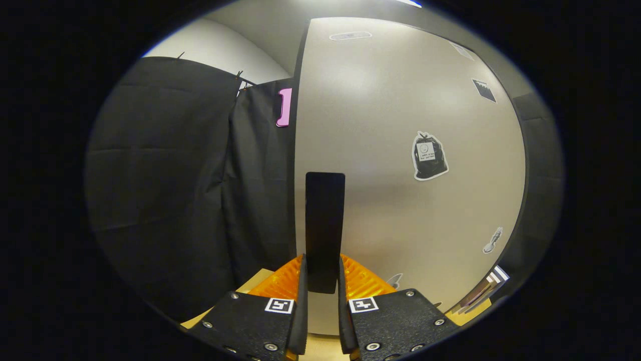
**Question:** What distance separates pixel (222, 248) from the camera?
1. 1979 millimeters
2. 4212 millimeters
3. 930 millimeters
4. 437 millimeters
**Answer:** 3. 930 millimeters

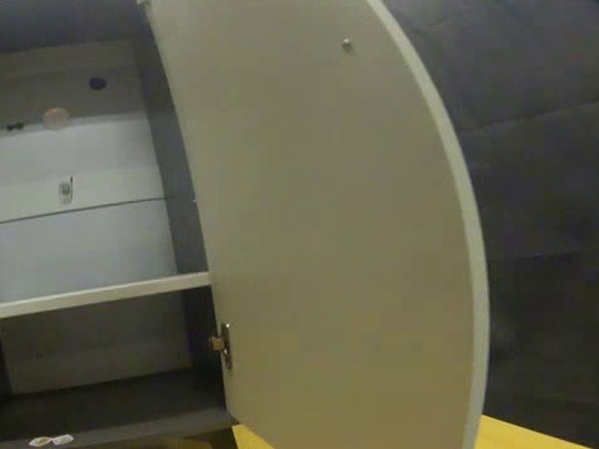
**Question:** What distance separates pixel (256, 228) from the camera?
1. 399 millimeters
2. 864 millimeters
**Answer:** 1. 399 millimeters

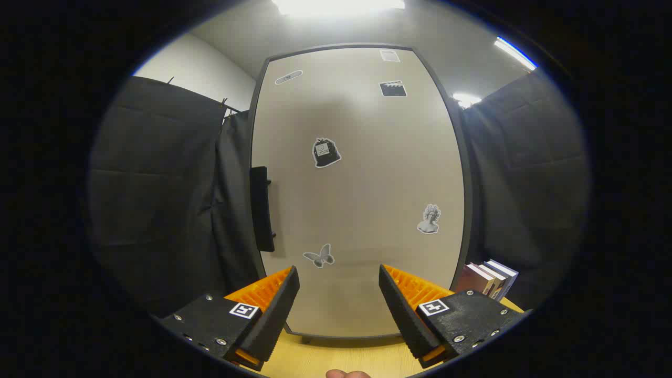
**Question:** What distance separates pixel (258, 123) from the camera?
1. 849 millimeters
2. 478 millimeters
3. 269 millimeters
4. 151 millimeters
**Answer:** 3. 269 millimeters

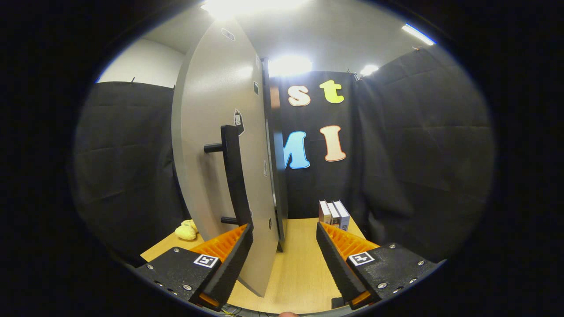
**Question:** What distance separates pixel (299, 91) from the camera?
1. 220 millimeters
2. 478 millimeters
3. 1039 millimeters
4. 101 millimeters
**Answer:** 3. 1039 millimeters

